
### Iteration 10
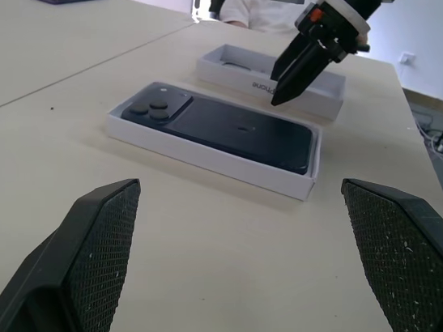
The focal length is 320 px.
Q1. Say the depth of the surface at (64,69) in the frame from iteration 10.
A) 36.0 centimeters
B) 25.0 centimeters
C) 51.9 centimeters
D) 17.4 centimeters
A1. A

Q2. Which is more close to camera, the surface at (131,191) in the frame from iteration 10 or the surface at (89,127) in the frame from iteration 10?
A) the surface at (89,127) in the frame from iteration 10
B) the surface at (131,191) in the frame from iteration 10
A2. B


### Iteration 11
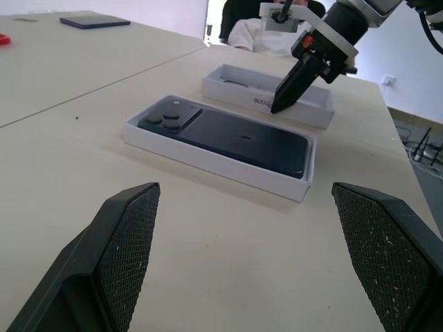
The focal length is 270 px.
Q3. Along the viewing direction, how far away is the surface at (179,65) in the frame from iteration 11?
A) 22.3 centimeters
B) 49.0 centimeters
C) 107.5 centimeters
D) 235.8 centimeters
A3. B

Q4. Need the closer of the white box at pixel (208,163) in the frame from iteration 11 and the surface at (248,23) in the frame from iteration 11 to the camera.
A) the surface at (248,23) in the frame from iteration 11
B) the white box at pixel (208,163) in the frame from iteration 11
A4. B

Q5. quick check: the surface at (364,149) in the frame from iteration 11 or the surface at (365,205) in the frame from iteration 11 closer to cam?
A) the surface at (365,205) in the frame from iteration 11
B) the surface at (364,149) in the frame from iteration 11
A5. A

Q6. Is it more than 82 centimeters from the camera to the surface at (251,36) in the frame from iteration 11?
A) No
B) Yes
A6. B

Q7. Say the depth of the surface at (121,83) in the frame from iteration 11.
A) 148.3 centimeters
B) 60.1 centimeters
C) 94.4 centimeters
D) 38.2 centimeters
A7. D

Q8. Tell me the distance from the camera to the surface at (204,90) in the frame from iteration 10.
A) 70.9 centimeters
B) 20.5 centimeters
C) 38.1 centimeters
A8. C

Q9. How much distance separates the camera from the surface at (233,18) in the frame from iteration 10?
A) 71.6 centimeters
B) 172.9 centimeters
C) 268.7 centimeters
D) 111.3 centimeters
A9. D

